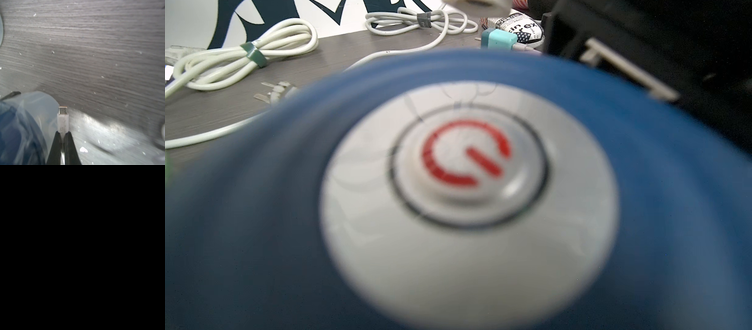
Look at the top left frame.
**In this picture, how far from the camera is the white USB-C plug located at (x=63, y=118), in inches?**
The camera is 3.1 inches from the white USB-C plug located at (x=63, y=118).

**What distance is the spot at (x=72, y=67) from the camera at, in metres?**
The camera is 0.113 metres from the spot at (x=72, y=67).

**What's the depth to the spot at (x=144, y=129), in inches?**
About 4.1 inches.

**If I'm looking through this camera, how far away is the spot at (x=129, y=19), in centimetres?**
Approximately 9.1 centimetres.

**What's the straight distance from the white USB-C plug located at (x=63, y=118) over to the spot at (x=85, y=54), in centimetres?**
Roughly 6.8 centimetres.

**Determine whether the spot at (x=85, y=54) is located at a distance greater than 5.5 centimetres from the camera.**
Yep

